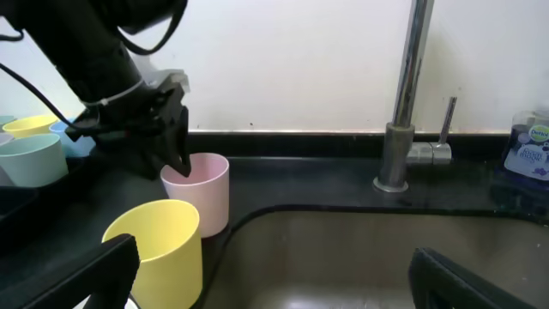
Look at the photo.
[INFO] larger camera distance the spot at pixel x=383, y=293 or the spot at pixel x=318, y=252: spot at pixel x=318, y=252
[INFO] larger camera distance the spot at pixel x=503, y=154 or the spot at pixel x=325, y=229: spot at pixel x=503, y=154
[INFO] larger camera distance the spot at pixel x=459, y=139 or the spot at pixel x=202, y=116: spot at pixel x=202, y=116
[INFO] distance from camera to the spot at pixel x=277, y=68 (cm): 42.6
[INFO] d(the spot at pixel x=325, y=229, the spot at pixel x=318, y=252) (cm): 3.1
